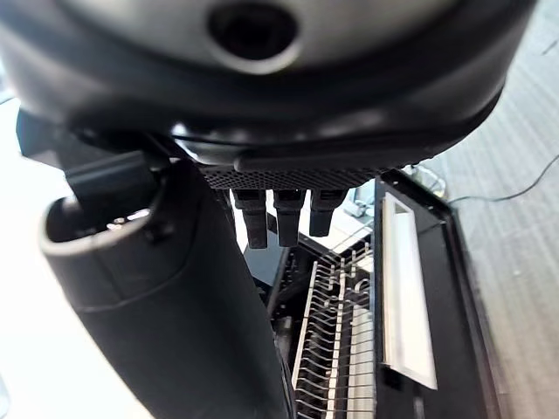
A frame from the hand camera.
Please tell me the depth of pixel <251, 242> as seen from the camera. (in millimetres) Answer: 185 mm.
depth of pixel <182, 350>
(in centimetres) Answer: 6.1 cm.
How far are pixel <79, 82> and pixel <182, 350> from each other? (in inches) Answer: 2.2 in.
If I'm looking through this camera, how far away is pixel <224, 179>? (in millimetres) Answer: 89 mm.
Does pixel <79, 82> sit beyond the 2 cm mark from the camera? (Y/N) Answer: Y.
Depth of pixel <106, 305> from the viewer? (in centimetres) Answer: 5.3 cm.
